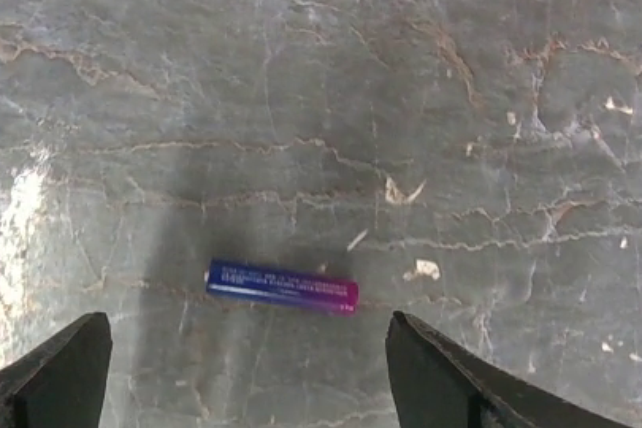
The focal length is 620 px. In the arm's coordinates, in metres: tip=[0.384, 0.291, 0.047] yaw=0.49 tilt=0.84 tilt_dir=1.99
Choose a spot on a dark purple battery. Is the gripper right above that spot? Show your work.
Dark purple battery: pixel (229, 278)
Going straight down, the gripper lands at: (238, 311)
Error right in the image ≈ -0.002 m
Error up in the image ≈ 0.010 m
Image right, in the arm's axes = (cos(yaw), sin(yaw)) = (cos(0.49), sin(0.49)) = (0.882, 0.471)
Image up, in the arm's axes = (-sin(yaw), cos(yaw)) = (-0.471, 0.882)
Move = error right * image right + error up * image up = -0.002 * (0.882, 0.471) + 0.010 * (-0.471, 0.882) = (-0.006, 0.008) m
Goal = tip + move = (0.384, 0.291) + (-0.006, 0.008) = (0.378, 0.299) m
Distance to move = sqrt((-0.006)^2 + 0.008^2) = 0.010 m
Lined up (within 0.02 m)? 0.010 < 0.02, so yes
